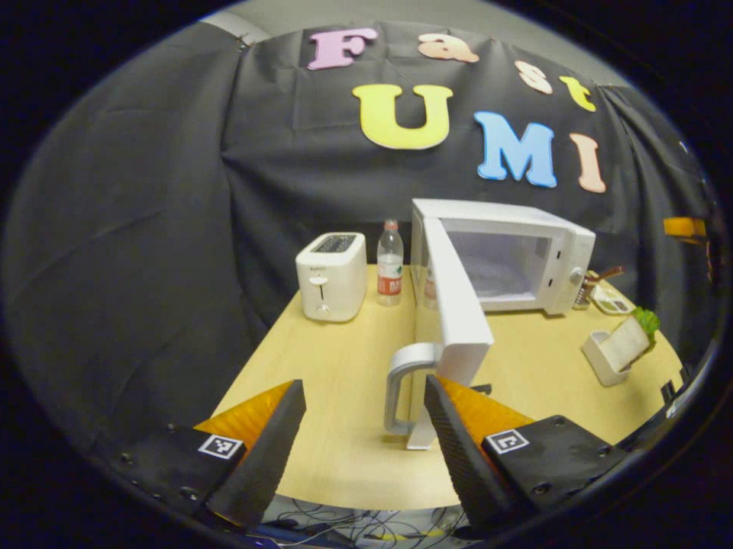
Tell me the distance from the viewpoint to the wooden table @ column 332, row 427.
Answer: 29.5 cm
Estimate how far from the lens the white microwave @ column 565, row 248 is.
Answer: 44.9 cm
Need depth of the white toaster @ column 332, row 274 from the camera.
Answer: 49.1 cm
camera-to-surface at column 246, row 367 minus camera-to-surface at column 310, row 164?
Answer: -34.2 cm
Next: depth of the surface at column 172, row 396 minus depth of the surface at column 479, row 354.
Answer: 39.1 cm
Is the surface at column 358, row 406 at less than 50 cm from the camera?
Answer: yes
